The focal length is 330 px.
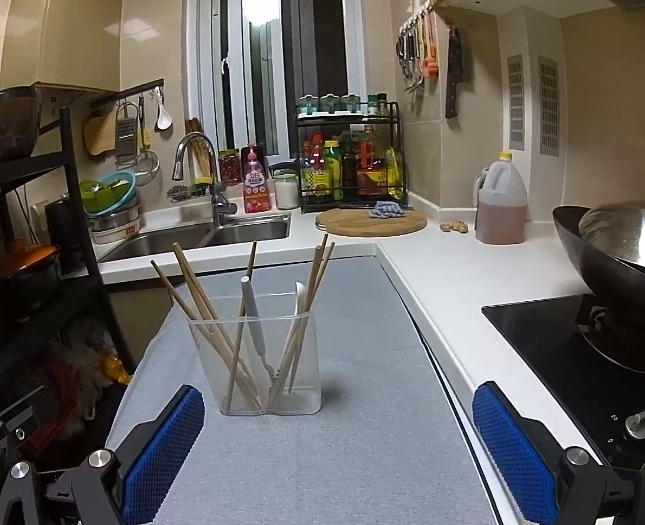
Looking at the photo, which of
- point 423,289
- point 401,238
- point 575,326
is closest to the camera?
point 575,326

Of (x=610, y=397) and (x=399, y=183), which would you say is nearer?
(x=610, y=397)

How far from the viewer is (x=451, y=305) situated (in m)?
0.527

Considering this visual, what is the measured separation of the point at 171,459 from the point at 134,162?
1506 millimetres

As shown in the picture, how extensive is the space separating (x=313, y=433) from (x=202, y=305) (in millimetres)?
205

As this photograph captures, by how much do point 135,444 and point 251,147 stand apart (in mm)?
1317

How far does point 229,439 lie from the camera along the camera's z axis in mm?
360

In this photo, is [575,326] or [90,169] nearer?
[575,326]

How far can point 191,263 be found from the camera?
0.844 metres

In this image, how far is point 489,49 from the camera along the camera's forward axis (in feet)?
2.517

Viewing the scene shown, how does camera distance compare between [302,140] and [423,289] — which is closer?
[423,289]

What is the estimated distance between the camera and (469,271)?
651mm

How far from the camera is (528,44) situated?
25.26 inches

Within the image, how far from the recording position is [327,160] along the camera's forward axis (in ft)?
3.978

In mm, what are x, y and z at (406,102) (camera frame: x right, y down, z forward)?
(304, -607, 1121)

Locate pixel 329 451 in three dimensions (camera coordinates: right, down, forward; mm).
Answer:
(7, 216, 338)

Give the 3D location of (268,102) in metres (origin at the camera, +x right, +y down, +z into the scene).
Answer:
(-0.242, -0.708, 1.334)

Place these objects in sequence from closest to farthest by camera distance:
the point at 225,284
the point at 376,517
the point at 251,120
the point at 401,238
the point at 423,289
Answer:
the point at 376,517 → the point at 423,289 → the point at 225,284 → the point at 401,238 → the point at 251,120

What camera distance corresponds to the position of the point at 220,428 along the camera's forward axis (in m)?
0.379

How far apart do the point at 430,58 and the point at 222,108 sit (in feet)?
3.081

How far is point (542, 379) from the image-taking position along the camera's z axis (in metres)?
0.328

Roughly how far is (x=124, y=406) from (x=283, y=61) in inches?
54.91

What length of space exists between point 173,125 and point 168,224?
42.9 cm
